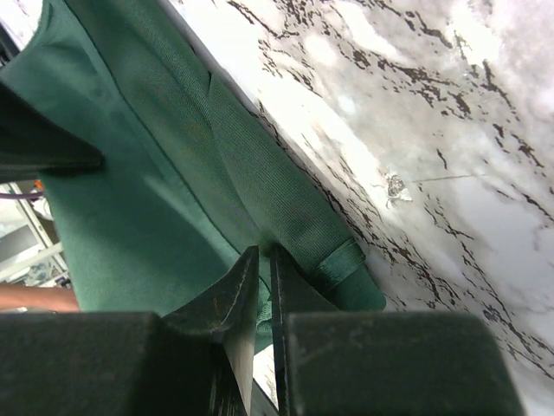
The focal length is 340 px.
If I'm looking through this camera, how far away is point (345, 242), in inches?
4.4
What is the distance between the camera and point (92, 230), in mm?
169
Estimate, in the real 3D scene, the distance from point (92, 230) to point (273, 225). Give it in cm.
10.2
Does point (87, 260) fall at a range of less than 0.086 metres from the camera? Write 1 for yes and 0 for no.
0
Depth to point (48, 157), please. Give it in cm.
16.0
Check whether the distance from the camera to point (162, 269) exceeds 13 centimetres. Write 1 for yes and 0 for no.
1
